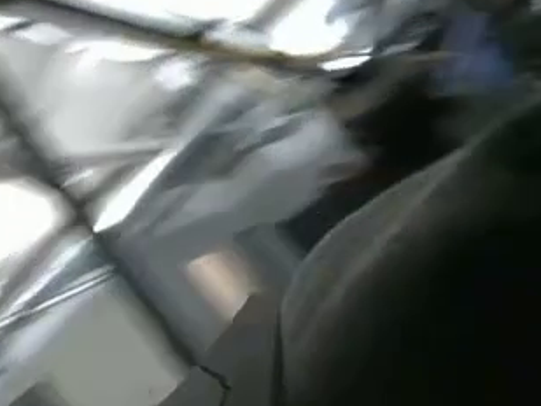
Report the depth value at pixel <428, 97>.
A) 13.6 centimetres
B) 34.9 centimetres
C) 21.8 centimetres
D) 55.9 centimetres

B

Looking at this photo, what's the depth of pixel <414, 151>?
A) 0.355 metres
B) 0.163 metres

A

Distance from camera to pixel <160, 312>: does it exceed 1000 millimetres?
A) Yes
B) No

B

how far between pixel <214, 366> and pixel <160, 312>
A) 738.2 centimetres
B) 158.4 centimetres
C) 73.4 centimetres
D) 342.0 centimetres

C

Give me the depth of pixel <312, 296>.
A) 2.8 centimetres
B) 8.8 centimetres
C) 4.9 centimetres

B

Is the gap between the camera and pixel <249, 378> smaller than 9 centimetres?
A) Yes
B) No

A

